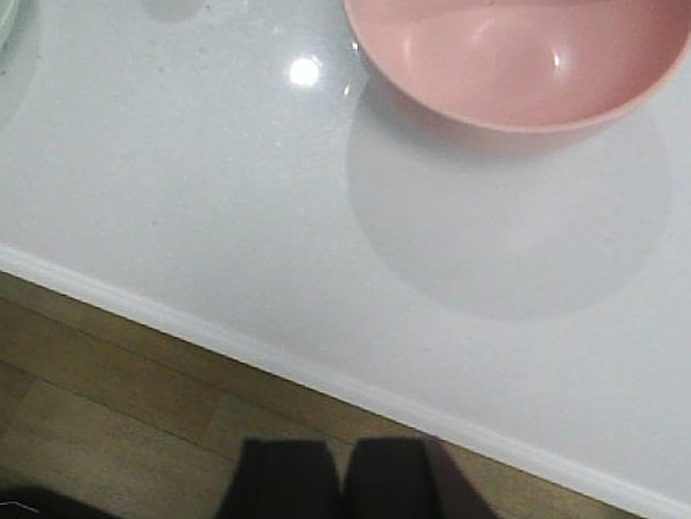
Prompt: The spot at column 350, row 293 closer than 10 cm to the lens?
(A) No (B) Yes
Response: A

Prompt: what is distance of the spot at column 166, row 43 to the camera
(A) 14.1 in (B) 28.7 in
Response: A

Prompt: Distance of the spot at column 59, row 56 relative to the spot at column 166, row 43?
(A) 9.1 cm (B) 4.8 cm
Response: B

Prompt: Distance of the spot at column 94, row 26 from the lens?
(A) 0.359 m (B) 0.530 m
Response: A

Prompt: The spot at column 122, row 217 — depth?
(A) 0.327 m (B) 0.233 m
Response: A

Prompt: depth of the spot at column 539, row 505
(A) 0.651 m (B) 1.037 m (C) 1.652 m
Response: B

